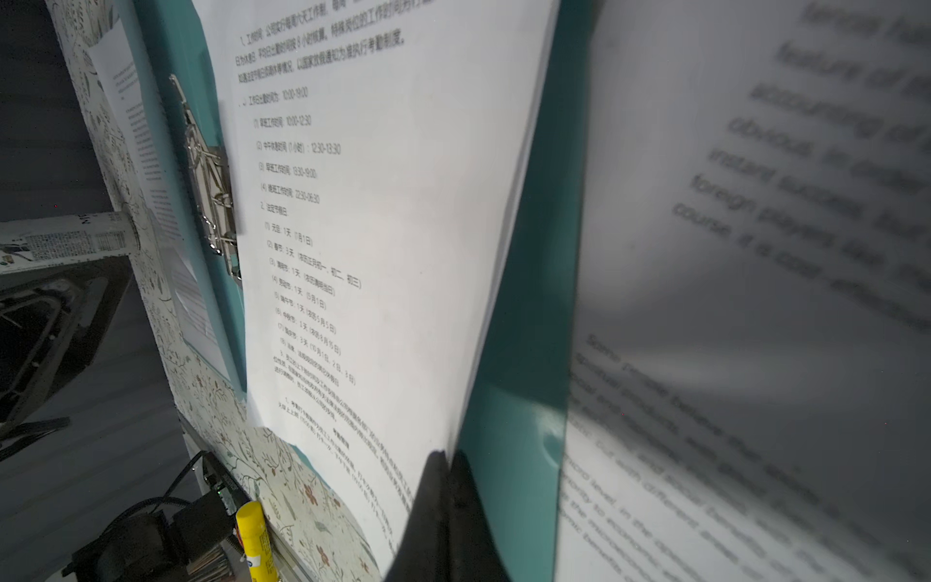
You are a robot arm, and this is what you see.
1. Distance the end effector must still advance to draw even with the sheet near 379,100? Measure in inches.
The sheet near 379,100: 2.0 in.
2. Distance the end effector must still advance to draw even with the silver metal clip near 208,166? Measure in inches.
The silver metal clip near 208,166: 5.0 in.
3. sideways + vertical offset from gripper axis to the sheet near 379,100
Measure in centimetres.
The sideways and vertical offset from the gripper's axis to the sheet near 379,100 is 1.9 cm to the left and 8.9 cm up.
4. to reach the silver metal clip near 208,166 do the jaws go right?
no
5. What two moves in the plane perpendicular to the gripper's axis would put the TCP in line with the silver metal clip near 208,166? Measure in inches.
You'd move 5.1 in to the left and 2.4 in up.
